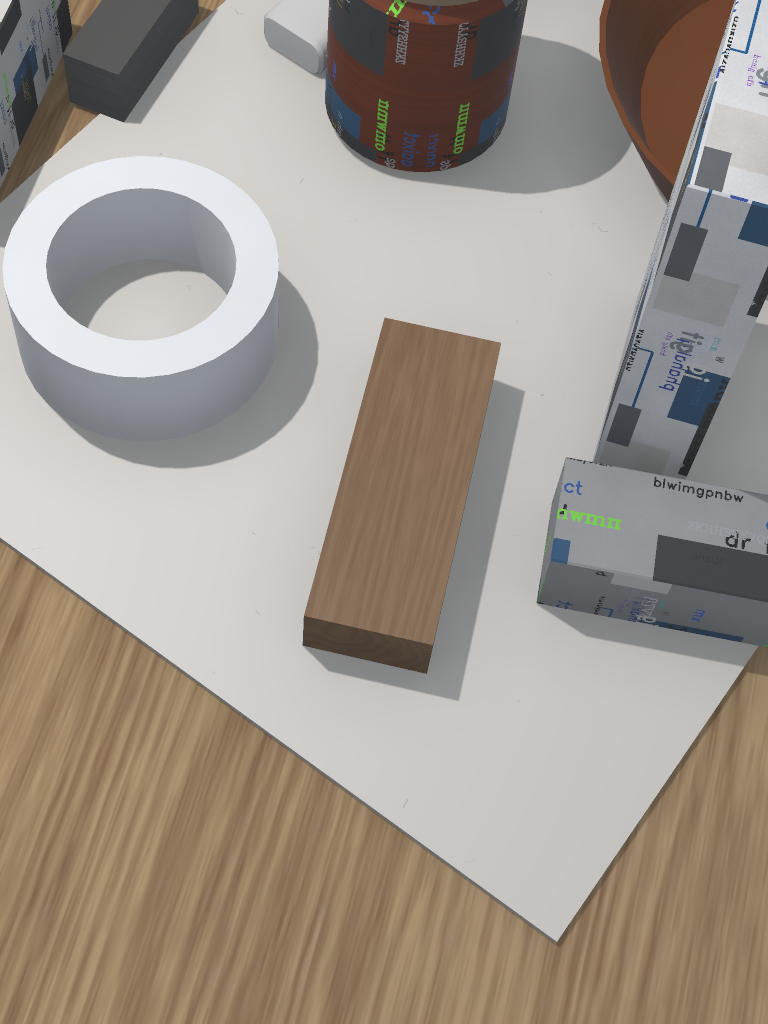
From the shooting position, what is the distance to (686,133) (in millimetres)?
776

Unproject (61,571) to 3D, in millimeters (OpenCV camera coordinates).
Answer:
(-127, 23, 653)

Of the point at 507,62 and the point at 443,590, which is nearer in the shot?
the point at 443,590

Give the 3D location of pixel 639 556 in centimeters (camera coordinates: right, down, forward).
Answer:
(9.7, 1.7, 62.8)

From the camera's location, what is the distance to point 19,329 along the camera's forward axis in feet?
2.162

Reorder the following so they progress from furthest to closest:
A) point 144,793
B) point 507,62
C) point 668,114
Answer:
point 668,114 → point 507,62 → point 144,793

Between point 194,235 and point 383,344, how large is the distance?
0.319 feet

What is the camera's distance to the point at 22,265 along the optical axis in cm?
66.4

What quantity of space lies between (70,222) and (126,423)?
87mm

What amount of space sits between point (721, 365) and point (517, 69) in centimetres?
25.9

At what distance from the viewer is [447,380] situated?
674 millimetres

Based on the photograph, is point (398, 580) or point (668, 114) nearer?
point (398, 580)

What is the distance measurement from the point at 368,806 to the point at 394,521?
10.9 cm

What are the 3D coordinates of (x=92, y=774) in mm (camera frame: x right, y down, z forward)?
(-108, 98, 617)

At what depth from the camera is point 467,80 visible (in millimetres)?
706

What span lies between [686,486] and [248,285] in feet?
0.627

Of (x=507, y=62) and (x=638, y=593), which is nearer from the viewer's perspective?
(x=638, y=593)

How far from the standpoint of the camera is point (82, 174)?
0.687m

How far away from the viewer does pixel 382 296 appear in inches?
28.58

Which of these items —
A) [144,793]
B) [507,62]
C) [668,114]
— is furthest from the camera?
[668,114]

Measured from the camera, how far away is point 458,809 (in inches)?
24.27

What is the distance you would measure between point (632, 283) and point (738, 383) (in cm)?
6.6

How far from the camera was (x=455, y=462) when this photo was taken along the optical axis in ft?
2.152
